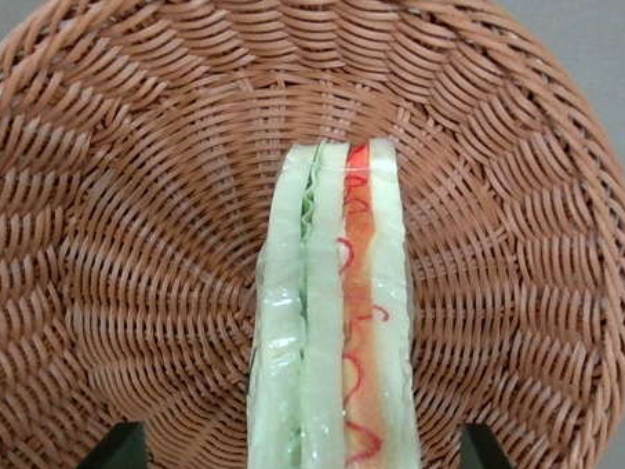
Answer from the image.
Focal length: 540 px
Query: What's the horizontal offset of the basket at 82,199 from the tool tip in this view?
Result: 4.4 inches left
Query: Is the sandwich at 337,337 within 0.6 inches of the gripper's line of approach? Return a boolean.
Result: False
Query: With 3 inches more along my pointing direction, would I still be short of the basket at 82,199? Return a boolean.
Result: True
Query: Robot, how far forward along the tool axis is the sandwich at 337,337 from your fingertips?
Result: 0.4 inches
Query: What's the vertical misalignment between the gripper heading and the basket at 82,199, seen in the wrist cam?
Result: 2.6 inches up
